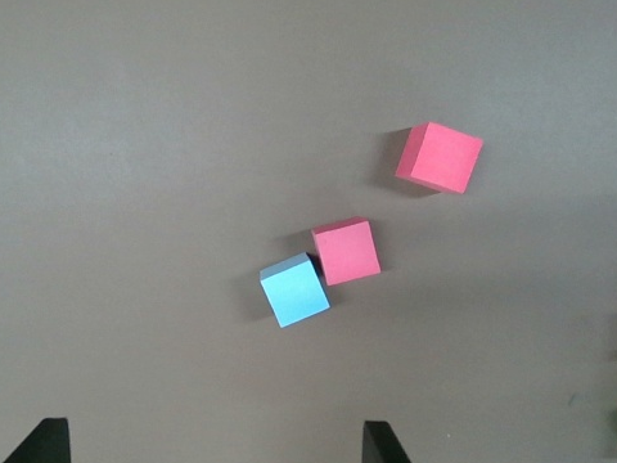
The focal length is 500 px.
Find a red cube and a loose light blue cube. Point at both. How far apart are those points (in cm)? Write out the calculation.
Red cube: at (346, 251), depth ≈ 54.8 cm
Loose light blue cube: at (295, 293), depth ≈ 55.6 cm
Gap across the image ≈ 7.3 cm
Depth gap = 55.6 - 54.8 = 0.8 cm
Distance = sqrt(gap across the image^2 + depth gap^2) = sqrt(7.3^2 + 0.8^2) = 7.3 cm
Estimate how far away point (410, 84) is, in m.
0.574
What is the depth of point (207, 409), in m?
0.645
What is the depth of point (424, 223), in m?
0.600
